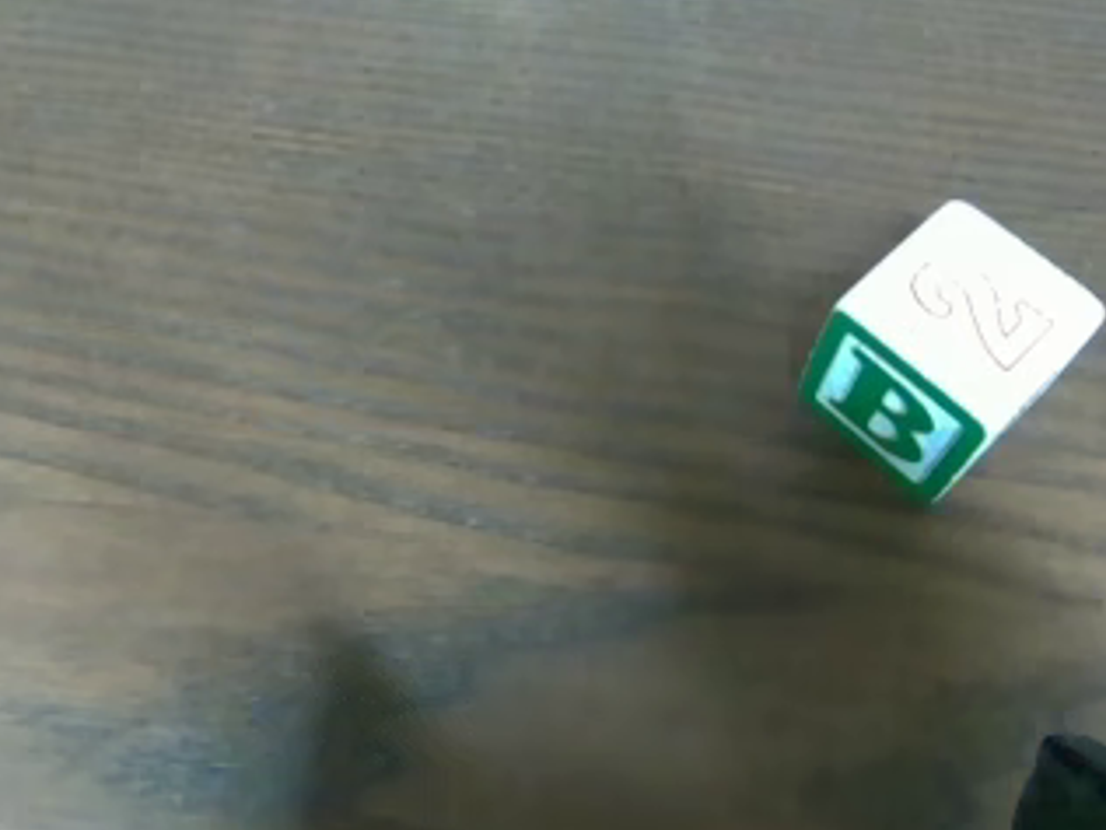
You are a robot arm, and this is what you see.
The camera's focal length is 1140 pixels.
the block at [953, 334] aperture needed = 4.1 cm
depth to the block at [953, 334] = 17.1 cm
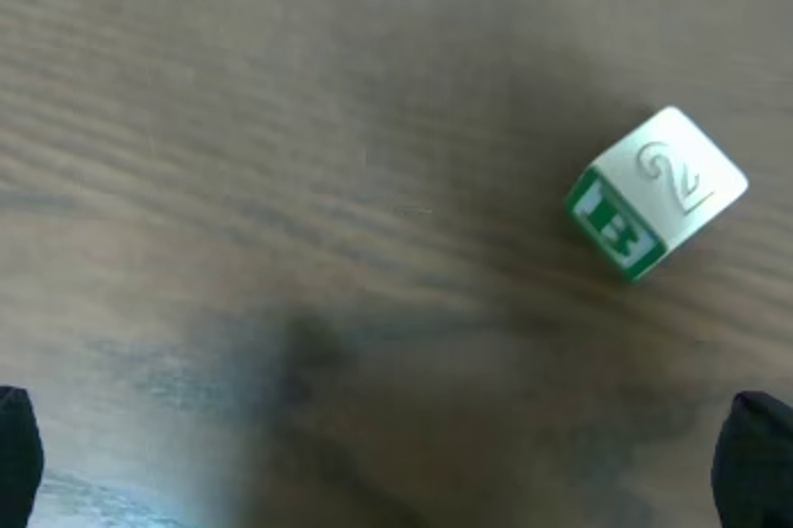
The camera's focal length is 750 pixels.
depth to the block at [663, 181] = 19.2 cm
